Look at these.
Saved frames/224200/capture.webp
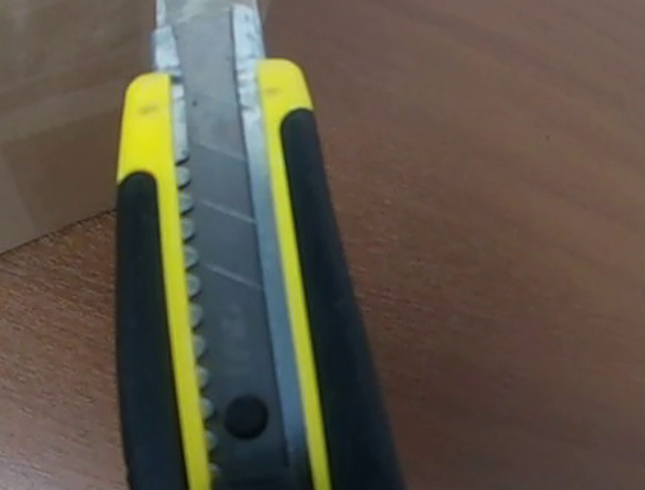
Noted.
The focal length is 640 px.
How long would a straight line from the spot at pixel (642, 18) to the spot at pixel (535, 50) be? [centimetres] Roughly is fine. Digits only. 13
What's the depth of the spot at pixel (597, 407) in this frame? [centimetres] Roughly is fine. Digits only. 30
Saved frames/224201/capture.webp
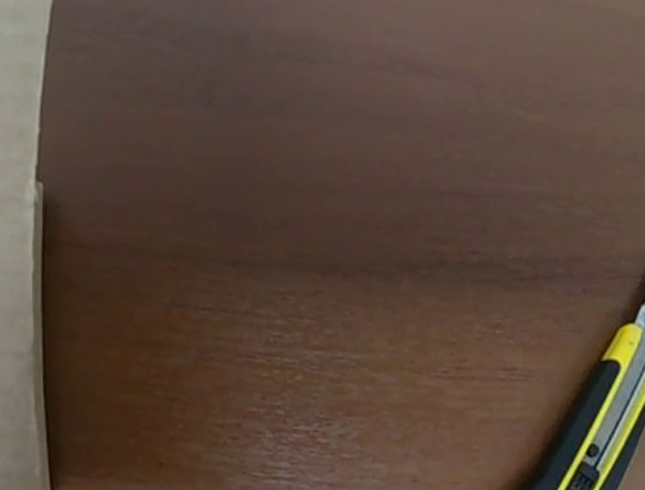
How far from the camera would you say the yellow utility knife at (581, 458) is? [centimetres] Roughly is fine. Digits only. 22
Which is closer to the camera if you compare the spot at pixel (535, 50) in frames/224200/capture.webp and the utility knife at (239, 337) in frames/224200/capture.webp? utility knife at (239, 337) in frames/224200/capture.webp
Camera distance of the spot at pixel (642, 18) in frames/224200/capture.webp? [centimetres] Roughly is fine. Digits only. 40
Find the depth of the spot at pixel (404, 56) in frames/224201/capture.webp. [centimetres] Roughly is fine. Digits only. 28
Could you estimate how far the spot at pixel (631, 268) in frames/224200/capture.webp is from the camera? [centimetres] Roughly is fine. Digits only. 33
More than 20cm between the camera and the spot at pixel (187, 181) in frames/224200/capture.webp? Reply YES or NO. NO.
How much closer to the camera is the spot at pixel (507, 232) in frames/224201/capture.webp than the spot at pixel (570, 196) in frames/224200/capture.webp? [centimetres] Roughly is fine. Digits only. 7
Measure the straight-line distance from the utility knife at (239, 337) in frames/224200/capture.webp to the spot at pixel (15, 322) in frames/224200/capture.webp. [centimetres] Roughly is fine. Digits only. 20
